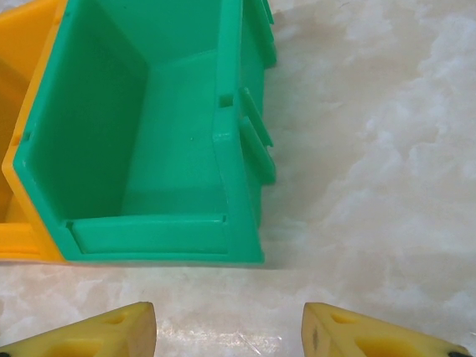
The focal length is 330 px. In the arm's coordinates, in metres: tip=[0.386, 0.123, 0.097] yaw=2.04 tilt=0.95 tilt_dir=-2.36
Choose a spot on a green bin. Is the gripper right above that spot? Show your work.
Green bin: pixel (143, 132)
Where the gripper would land: (294, 330)
Offset right in the picture ≈ -0.101 m
Offset up in the picture ≈ 0.141 m
Picture right, in the arm's axes = (cos(yaw), sin(yaw)) = (cos(2.04), sin(2.04)) = (-0.452, 0.892)
Picture up, in the arm's axes = (-sin(yaw), cos(yaw)) = (-0.892, -0.452)
Move = offset right × picture right + offset up × picture up = -0.101 × (-0.452, 0.892) + 0.141 × (-0.892, -0.452) = (-0.080, -0.154) m
Goal = tip + move = (0.386, 0.123) + (-0.080, -0.154) = (0.306, -0.031) m
Length of the move = √((-0.080)² + (-0.154)²) = 0.174 m
Lined up (within 0.02 m)? 0.174 ≥ 0.02, so no
